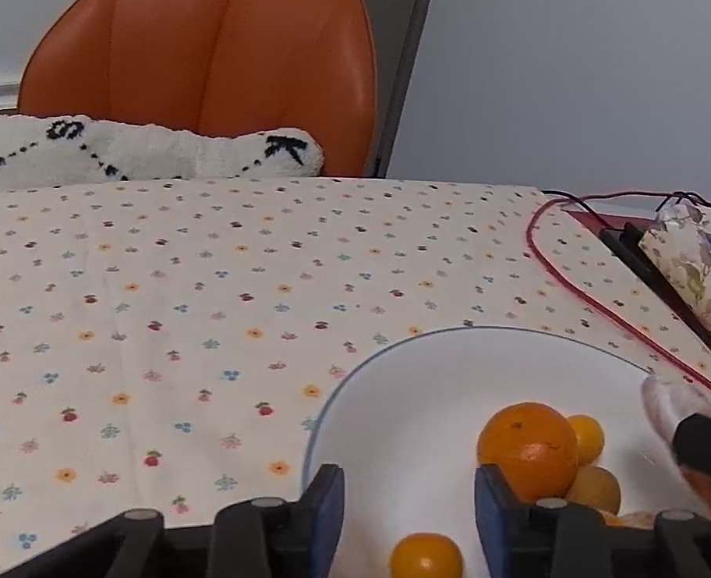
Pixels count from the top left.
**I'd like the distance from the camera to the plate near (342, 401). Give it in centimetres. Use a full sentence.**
Measured from the camera, the plate near (342, 401) is 21.2 centimetres away.

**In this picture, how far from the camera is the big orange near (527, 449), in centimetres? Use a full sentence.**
From the lens, the big orange near (527, 449) is about 20.7 centimetres away.

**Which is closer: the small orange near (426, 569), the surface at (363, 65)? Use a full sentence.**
Comparing the small orange near (426, 569) with the surface at (363, 65), the nearer to the camera is the small orange near (426, 569).

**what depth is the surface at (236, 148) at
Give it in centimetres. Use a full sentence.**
Measured from the camera, the surface at (236, 148) is 65.3 centimetres away.

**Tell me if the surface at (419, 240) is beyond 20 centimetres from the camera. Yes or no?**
Yes.

